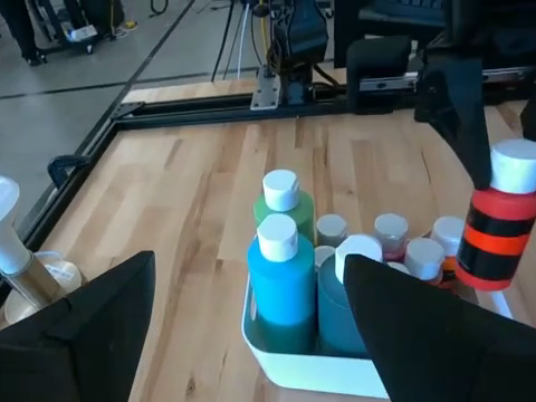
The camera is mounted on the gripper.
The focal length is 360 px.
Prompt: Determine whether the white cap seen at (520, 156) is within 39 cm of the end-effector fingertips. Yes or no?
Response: Yes

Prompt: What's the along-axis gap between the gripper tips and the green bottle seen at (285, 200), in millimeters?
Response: 167

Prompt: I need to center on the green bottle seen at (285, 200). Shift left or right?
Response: right

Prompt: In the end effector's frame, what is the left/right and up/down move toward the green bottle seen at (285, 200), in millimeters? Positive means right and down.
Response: [41, 37]

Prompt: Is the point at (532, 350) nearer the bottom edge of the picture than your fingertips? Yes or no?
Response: Yes

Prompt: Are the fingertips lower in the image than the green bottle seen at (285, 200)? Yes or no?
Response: Yes

